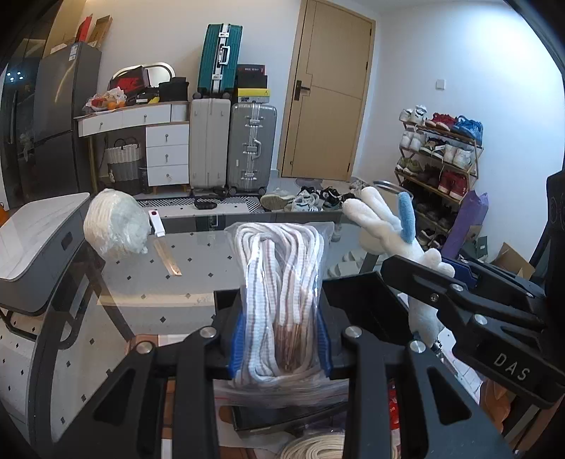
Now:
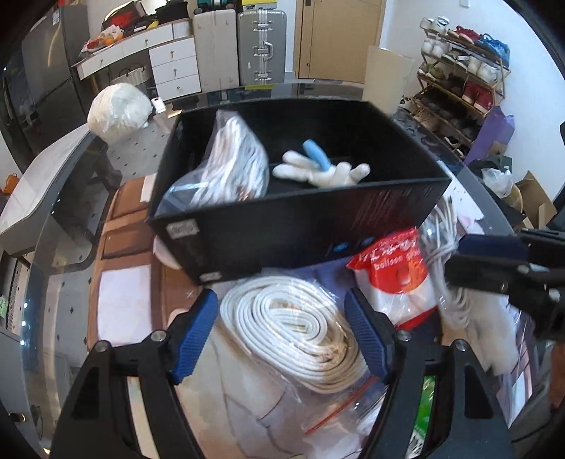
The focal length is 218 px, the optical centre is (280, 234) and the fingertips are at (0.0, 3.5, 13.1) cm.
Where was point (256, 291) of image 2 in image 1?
[308, 445]
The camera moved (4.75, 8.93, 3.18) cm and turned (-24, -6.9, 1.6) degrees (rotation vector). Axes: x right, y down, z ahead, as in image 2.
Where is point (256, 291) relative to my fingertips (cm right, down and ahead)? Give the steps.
In image 1: (308, 445)
Lens distortion: too large to triangulate
Depth ≈ 12.4 cm
Right of the camera = (x − centre x) × depth / focal length = (256 − 280) × 12.4 / 218 = -1.4 cm
Down from the camera = (y − centre y) × depth / focal length = (291 − 234) × 12.4 / 218 = 3.2 cm
From the fingertips = (right, down, depth) − fingertips = (-1.4, 3.2, 12.4) − (0.0, 3.5, 13.1) = (-1.4, -0.3, -0.7) cm
Would closing now pinch that exact spot? yes
